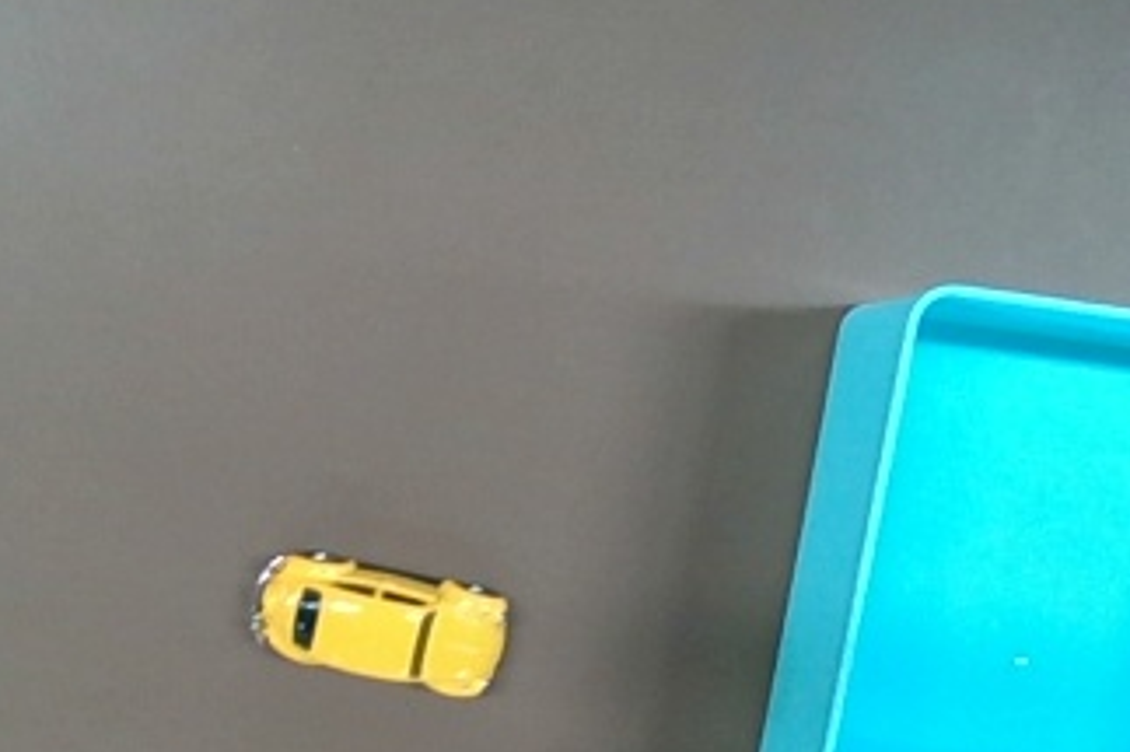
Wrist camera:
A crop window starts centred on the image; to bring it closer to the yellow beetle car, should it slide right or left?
left
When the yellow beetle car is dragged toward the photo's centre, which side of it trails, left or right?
left
